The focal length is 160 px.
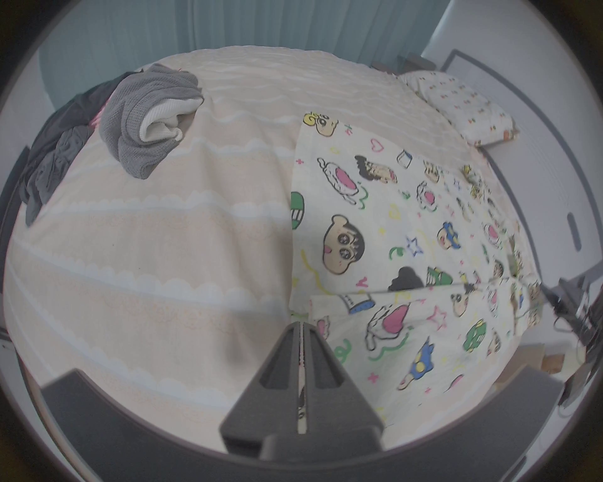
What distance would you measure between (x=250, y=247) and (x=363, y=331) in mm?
106

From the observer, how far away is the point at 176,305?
100 millimetres

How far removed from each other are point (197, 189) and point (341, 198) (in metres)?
0.137

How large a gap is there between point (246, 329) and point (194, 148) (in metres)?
0.193

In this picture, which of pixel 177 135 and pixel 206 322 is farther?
pixel 177 135

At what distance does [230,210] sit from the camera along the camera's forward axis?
0.132 metres

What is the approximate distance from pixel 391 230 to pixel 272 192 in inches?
4.86

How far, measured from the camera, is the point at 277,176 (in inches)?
5.85

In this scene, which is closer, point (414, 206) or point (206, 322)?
point (206, 322)

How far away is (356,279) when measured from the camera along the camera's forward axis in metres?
0.123

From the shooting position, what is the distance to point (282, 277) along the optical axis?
12.0 cm

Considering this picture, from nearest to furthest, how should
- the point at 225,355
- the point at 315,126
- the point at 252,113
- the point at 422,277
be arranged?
the point at 225,355 → the point at 422,277 → the point at 315,126 → the point at 252,113

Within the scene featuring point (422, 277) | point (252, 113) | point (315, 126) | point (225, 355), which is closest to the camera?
point (225, 355)

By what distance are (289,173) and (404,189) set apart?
0.494 ft

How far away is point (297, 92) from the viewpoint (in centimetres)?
24.9

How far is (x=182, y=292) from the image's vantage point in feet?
0.340

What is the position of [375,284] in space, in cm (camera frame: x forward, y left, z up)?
(12.4, -6.1, -3.5)

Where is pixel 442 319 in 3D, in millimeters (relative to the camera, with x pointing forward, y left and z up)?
(107, -127, -69)

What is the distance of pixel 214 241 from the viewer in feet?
0.387

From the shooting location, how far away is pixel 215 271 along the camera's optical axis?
4.40 inches

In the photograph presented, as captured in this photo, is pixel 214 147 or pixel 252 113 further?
pixel 252 113

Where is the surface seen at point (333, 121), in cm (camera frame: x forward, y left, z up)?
(17.7, -4.2, 15.2)

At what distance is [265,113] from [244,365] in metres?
0.290
